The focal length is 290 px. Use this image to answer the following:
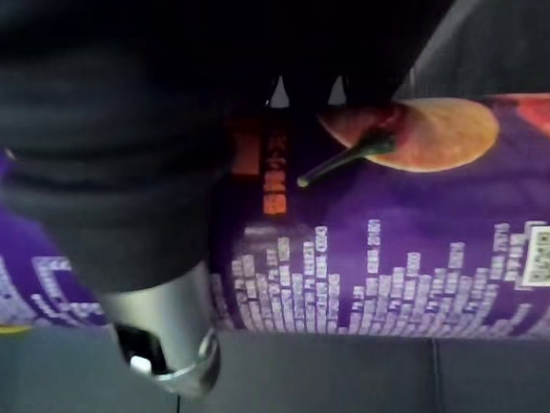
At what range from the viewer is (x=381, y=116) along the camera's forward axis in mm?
79

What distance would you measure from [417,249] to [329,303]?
0.025 metres

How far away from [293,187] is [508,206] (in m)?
0.049

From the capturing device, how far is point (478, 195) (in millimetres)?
69

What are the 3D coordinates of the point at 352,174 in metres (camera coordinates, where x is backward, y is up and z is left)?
(-0.071, 0.008, -0.019)

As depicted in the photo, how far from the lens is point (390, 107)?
0.271 feet

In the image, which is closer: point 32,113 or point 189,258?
point 32,113

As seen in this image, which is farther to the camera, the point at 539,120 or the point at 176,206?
the point at 539,120

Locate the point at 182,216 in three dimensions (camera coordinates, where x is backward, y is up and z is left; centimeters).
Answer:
(-5.6, -0.2, 1.8)

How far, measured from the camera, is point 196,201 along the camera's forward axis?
0.057m

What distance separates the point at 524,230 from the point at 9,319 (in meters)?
0.138

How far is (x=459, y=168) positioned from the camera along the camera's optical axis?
7.1cm

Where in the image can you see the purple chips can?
[393,264]

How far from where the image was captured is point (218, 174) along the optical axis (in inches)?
2.28

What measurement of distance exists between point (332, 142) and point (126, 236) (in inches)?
2.08

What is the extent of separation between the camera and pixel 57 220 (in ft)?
0.160

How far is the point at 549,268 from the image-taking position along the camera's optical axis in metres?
0.069
